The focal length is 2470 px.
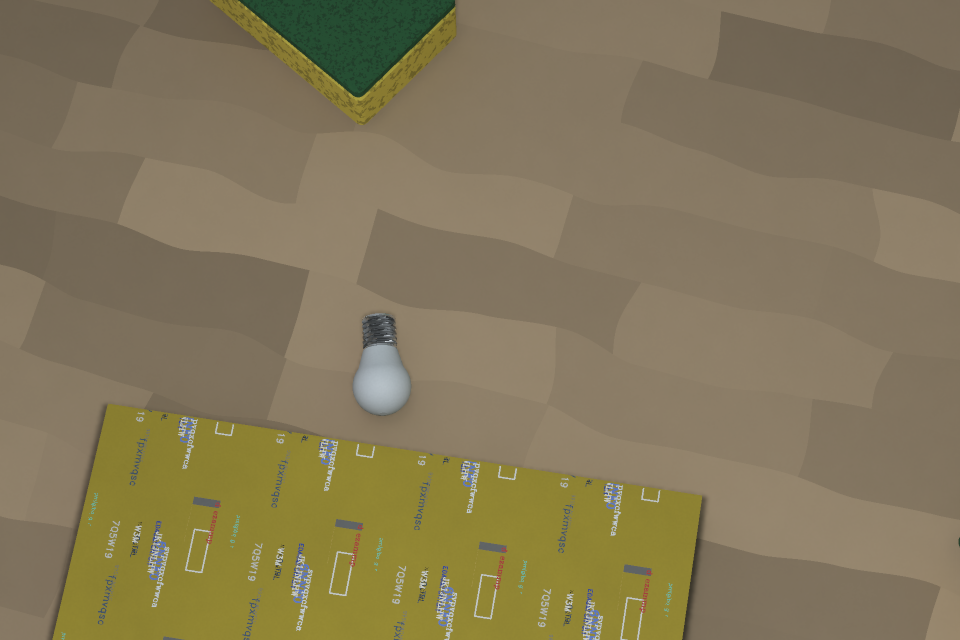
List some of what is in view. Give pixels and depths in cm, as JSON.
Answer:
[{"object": "bulb", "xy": [381, 368], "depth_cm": 97.2}]

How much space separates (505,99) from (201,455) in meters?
0.206

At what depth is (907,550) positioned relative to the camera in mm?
966

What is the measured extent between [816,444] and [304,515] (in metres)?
0.206

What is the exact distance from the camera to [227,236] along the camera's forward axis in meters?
1.019

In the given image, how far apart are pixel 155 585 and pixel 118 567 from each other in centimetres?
1.6

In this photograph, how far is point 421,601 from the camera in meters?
0.934

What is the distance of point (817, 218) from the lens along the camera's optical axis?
1018 mm

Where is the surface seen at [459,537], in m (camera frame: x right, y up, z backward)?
(-0.008, -0.083, -0.943)

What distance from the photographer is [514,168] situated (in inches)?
40.49

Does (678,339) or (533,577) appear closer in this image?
(533,577)

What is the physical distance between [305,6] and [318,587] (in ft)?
0.809

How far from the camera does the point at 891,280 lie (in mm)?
1008

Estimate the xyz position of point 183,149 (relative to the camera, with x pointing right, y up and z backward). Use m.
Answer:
(-0.124, 0.071, -1.034)

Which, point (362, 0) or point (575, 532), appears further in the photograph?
point (362, 0)

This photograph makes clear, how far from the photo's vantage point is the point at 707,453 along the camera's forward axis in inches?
38.65

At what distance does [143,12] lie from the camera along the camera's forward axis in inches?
41.65

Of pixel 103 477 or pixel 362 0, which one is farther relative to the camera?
pixel 362 0
